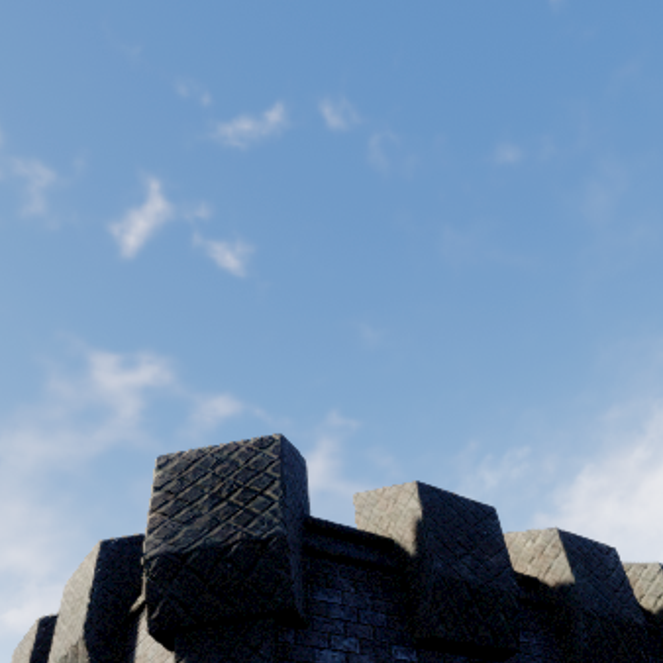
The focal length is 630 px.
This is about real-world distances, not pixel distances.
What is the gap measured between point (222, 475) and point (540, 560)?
483cm

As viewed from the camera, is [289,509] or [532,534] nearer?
[289,509]

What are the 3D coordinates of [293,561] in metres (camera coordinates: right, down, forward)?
(-0.34, 2.23, 5.46)

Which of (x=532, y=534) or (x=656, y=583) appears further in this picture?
(x=656, y=583)

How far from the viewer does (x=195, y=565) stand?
5478 mm

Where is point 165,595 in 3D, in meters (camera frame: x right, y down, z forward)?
(-1.49, 2.51, 5.40)

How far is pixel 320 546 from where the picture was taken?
6.19 meters

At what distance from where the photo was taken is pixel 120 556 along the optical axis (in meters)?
7.45

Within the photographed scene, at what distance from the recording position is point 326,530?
6.56 meters

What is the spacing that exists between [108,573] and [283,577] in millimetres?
3016

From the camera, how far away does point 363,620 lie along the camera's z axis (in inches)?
234

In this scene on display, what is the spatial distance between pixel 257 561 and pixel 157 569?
0.93 meters

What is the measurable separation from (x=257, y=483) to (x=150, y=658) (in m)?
2.16

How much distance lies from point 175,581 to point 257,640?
3.05 feet

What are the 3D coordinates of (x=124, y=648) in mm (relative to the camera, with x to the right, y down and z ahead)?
(-2332, 3733, 6696)

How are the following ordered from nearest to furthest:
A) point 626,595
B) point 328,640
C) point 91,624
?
point 328,640 → point 91,624 → point 626,595

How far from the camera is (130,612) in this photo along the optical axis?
6.76 m

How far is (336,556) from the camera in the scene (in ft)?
20.5

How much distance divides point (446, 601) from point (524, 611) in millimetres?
1898

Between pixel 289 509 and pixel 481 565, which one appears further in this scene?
pixel 481 565

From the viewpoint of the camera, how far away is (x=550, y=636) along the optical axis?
7.36 meters

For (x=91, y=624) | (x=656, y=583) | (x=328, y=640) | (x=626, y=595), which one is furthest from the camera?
(x=656, y=583)

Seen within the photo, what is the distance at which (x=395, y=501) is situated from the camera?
7.30 meters
